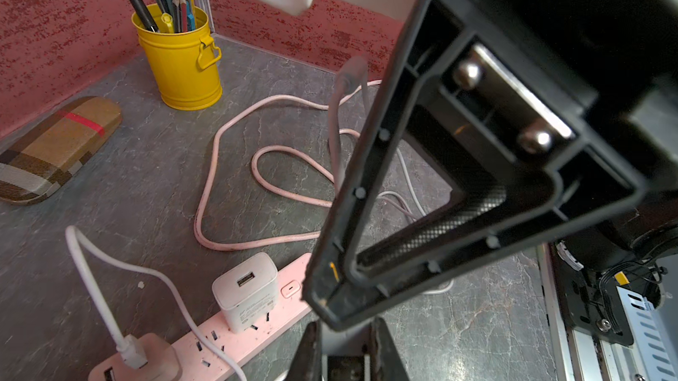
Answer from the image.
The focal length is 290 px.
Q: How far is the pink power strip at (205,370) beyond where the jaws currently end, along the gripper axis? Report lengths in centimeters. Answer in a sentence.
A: Projected onto the approach axis, the distance from the fingertips to the pink power strip at (205,370) comes to 7.5cm.
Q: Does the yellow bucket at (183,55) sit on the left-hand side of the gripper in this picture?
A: Yes.
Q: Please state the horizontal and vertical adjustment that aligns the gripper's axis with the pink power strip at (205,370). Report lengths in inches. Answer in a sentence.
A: To line the gripper up with the pink power strip at (205,370) in its own frame, it should move 4.4in left and 5.9in down.
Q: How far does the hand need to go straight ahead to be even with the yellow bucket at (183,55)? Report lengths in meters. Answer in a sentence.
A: The forward offset of the yellow bucket at (183,55) from the gripper's fingertips along the tool axis is 0.353m.
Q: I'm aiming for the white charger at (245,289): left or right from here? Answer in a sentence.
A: To reach the white charger at (245,289), the hand has to go left.
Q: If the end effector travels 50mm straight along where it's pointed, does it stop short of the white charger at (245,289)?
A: Yes.
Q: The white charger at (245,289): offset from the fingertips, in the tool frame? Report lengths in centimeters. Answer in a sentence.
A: In the end effector's own frame, reaching the white charger at (245,289) takes a move of 7.5cm left, 8.4cm down and 9.3cm forward.
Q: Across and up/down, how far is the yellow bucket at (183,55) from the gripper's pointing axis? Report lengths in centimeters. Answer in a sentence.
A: In the end effector's frame, pointing the fingers straight at the yellow bucket at (183,55) calls for a shift of 22.0cm left and 4.6cm up.
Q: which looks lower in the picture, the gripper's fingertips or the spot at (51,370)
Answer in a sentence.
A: In the picture, the spot at (51,370) appears lower than the gripper's fingertips.
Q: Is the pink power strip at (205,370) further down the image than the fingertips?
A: Yes.
